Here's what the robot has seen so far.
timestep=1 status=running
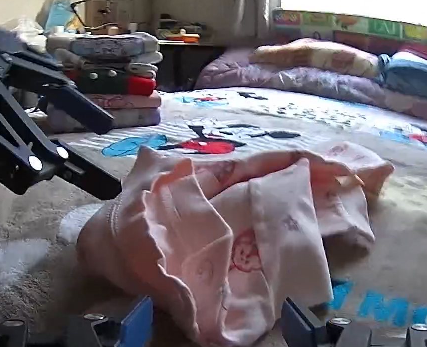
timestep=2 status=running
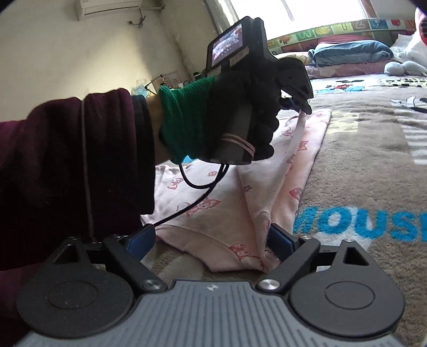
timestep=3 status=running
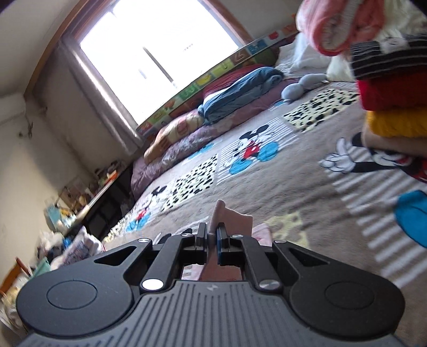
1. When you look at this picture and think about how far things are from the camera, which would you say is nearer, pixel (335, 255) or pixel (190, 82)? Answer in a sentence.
Of pixel (335, 255) and pixel (190, 82), nearest the camera position is pixel (335, 255).
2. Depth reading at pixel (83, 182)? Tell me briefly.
Pixel (83, 182) lies at roughly 1.959 metres from the camera.
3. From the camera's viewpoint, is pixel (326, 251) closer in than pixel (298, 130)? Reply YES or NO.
YES.
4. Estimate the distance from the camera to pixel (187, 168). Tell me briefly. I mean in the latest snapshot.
The distance between the lens and pixel (187, 168) is 1.040 metres.
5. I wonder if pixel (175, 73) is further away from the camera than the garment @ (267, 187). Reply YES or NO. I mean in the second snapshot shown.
YES.
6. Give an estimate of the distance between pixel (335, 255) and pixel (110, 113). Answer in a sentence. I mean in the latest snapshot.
The segment joining pixel (335, 255) and pixel (110, 113) has a length of 1.870 metres.
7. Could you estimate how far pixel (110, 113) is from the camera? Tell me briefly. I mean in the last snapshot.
The camera is separated from pixel (110, 113) by 1.566 metres.
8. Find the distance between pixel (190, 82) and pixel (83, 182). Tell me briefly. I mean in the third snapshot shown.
From pixel (190, 82) to pixel (83, 182) it is 1.619 metres.
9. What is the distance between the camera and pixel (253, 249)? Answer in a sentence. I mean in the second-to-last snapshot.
The distance between the camera and pixel (253, 249) comes out to 0.143 metres.
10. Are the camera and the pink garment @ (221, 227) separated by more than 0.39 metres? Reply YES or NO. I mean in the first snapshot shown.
NO.
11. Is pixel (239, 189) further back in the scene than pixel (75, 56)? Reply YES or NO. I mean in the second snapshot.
NO.
